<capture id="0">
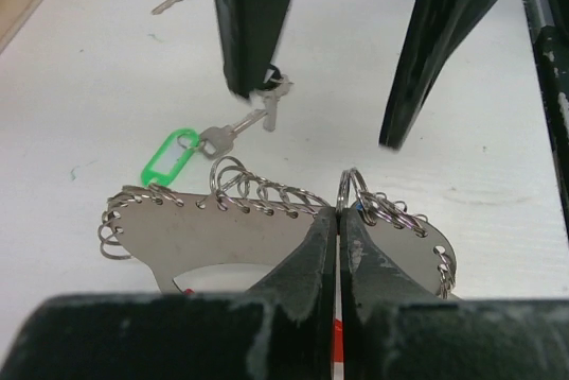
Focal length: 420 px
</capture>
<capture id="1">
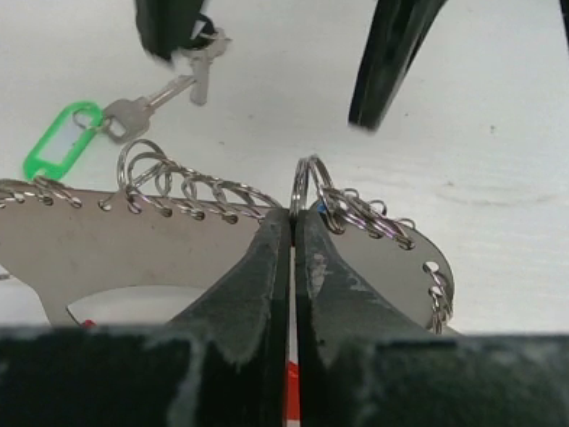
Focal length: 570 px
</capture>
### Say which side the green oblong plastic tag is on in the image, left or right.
left

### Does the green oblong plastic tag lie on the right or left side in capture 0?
left

